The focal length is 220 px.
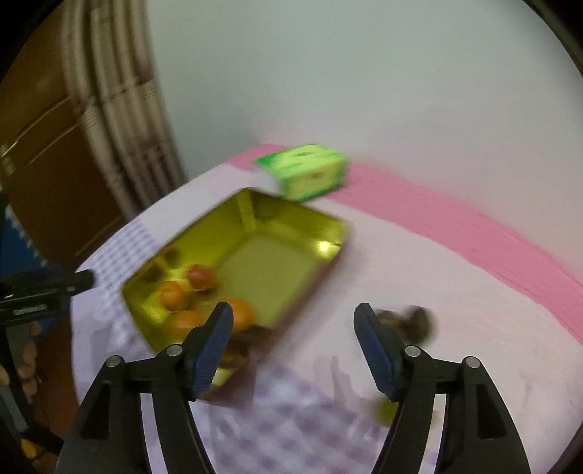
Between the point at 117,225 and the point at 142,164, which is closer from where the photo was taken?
the point at 142,164

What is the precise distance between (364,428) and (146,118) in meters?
1.256

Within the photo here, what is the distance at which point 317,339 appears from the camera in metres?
0.209

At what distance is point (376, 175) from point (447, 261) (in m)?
0.233

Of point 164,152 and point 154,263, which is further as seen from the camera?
point 164,152

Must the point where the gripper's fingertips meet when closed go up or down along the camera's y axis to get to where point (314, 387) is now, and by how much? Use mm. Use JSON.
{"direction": "down", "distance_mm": 89}

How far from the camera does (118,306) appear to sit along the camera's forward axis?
24.4 centimetres

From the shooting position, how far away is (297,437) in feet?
0.465

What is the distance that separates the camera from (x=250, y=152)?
551 millimetres

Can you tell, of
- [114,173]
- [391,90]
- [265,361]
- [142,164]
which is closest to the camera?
[265,361]

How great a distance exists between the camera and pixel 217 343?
0.086 metres

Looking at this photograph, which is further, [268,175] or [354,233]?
[268,175]

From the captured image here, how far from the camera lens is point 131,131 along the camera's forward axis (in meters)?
0.744

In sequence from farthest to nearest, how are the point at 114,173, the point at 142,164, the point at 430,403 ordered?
the point at 142,164
the point at 114,173
the point at 430,403

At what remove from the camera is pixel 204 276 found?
24.7cm

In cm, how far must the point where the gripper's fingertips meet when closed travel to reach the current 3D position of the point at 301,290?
6.3

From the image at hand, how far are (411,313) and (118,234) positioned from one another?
51.0cm

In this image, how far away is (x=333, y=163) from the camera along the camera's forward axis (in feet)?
1.146

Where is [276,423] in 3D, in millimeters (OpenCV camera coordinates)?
(-14, 154, 153)

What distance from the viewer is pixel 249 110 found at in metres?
0.543

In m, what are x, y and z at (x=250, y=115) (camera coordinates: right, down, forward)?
(-0.119, -0.378, 0.553)

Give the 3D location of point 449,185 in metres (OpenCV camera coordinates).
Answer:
(0.297, -0.117, 0.338)

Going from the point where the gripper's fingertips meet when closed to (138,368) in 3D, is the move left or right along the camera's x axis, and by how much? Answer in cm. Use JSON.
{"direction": "left", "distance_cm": 5.9}

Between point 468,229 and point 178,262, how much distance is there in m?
0.453

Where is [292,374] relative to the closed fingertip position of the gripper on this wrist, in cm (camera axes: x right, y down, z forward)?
(-0.1, 8.1, 5.6)

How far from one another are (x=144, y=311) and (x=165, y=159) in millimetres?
1008

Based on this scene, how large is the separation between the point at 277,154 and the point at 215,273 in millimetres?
226
